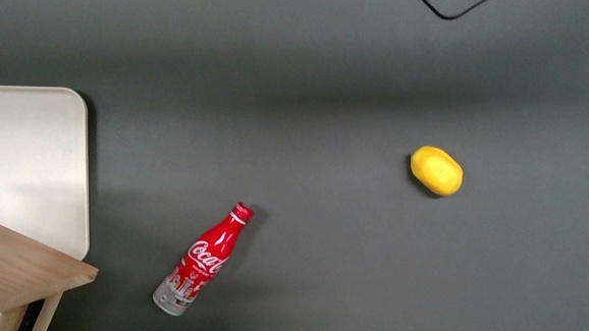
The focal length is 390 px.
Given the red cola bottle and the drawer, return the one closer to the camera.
The drawer
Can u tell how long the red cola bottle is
19.2 centimetres
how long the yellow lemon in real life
8.3 centimetres
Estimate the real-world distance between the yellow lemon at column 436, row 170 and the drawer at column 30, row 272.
49.1 centimetres
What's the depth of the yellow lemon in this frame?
55.1 centimetres
